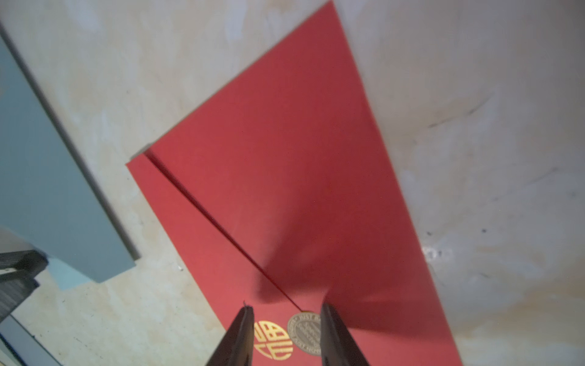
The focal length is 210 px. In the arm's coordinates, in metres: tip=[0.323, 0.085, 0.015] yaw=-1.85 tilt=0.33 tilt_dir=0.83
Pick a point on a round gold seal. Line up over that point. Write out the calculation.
Round gold seal: at (304, 332)
Spot straight below the gripper: (291, 306)
Gap right in the picture ≈ 0.006 m
Gap up in the picture ≈ -0.014 m
Picture right, in the arm's axes = (cos(yaw), sin(yaw)) = (cos(-1.85), sin(-1.85)) = (-0.276, -0.961)
Picture up, in the arm's axes = (-sin(yaw), cos(yaw)) = (0.961, -0.276)
Move = gap right × picture right + gap up × picture up = 0.006 × (-0.276, -0.961) + (-0.014) × (0.961, -0.276) = (-0.015, -0.002) m
New position = tip + move = (0.323, 0.085) + (-0.015, -0.002) = (0.308, 0.083) m
Length of the move = √((-0.015)² + (-0.002)²) = 0.015 m
Already lined up (within 0.02 m)? 0.015 < 0.02, so yes
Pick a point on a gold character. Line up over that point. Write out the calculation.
Gold character: at (271, 343)
Spot straight below the gripper: (291, 306)
Gap right in the picture ≈ -0.012 m
Gap up in the picture ≈ -0.027 m
Picture right, in the arm's axes = (cos(yaw), sin(yaw)) = (cos(-1.85), sin(-1.85)) = (-0.276, -0.961)
Picture up, in the arm's axes = (-sin(yaw), cos(yaw)) = (0.961, -0.276)
Move = gap right × picture right + gap up × picture up = -0.012 × (-0.276, -0.961) + (-0.027) × (0.961, -0.276) = (-0.023, 0.019) m
New position = tip + move = (0.323, 0.085) + (-0.023, 0.019) = (0.300, 0.104) m
Length of the move = √((-0.023)² + 0.019²) = 0.030 m
Already lined up (within 0.02 m)? 0.030 ≥ 0.02, so no
